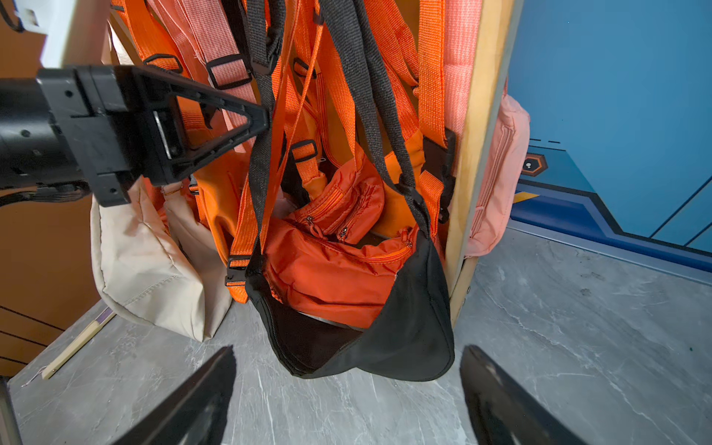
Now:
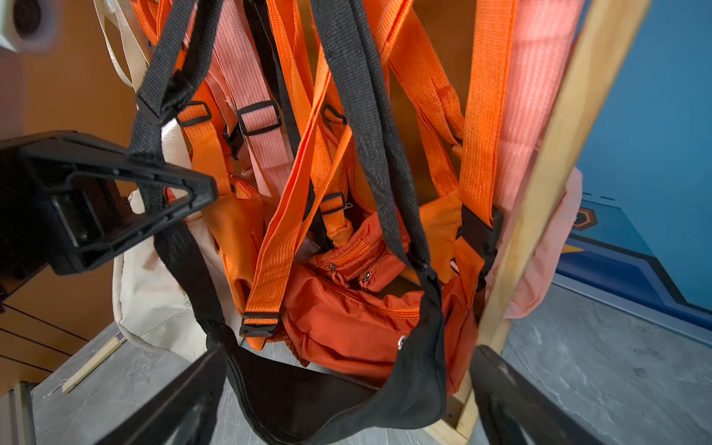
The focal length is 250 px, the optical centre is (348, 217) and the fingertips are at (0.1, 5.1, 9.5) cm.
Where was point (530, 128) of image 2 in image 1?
[470, 47]
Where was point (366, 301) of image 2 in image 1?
[345, 251]
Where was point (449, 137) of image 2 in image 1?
[409, 78]
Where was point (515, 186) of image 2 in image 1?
[463, 108]
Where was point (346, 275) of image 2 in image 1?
[323, 228]
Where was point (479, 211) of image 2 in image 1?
[436, 136]
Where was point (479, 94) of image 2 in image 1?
[426, 18]
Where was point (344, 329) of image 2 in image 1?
[325, 278]
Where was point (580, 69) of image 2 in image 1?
out of view
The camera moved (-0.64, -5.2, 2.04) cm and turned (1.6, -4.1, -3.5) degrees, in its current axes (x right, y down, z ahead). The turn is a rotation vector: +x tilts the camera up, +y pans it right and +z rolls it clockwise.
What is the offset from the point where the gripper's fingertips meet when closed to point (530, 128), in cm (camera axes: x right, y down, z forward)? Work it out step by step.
Match in image 1: (470, 47)
Lens distortion: small, but non-square pixels can throw off triangulation
Depth ≈ 15.4 cm
Right of the camera ≈ 11.3 cm
Down from the camera ≈ -5.1 cm
Offset = (right, down, depth) − fingertips = (11.3, -5.1, 15.4) − (0.1, 5.1, 9.5) = (11.2, -10.2, 5.9) cm
Would closing now pinch that exact spot? no
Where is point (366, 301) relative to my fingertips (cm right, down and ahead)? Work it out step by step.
Match in image 1: (345, 251)
Lens distortion: small, but non-square pixels can throw off triangulation
Depth ≈ 35.4 cm
Right of the camera ≈ 2.5 cm
Down from the camera ≈ 11.1 cm
Offset = (right, down, depth) − fingertips = (2.5, 11.1, 35.4) − (0.1, 5.1, 9.5) = (2.4, 6.0, 25.9) cm
Would closing now pinch that exact spot? no
